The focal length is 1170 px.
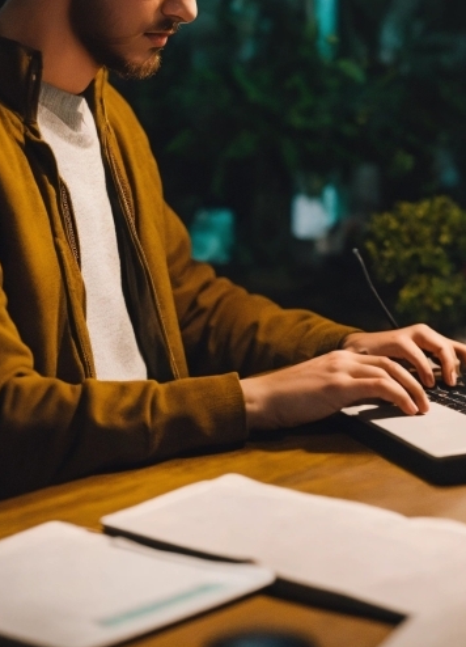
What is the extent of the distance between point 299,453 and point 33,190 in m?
0.48

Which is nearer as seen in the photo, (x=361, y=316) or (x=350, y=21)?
(x=361, y=316)

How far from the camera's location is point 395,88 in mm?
2418

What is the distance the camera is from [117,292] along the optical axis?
1.65 meters

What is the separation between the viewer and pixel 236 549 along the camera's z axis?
0.92 metres

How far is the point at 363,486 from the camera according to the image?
44.5 inches

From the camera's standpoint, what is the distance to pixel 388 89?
243cm

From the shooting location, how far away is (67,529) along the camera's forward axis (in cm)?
97

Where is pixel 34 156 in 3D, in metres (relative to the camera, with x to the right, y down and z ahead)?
(-0.25, -0.21, 1.47)

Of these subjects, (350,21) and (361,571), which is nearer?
(361,571)

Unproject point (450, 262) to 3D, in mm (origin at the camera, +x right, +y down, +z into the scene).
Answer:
(363, -102, 1943)

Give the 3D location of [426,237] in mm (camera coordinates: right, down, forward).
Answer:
(319, -142, 1926)

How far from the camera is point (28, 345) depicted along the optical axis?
55.0 inches

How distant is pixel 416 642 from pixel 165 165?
204cm

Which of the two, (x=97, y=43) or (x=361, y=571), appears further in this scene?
(x=97, y=43)

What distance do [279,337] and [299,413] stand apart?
0.41 m

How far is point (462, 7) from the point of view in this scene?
8.65 feet

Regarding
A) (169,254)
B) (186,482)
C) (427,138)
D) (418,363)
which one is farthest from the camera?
(427,138)

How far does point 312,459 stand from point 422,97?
1.33 meters

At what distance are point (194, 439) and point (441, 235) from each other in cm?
86

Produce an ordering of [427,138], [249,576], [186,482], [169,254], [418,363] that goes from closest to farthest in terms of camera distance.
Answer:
[249,576], [186,482], [418,363], [169,254], [427,138]

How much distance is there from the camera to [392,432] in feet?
4.04

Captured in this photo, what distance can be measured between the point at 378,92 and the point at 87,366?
1.18 metres
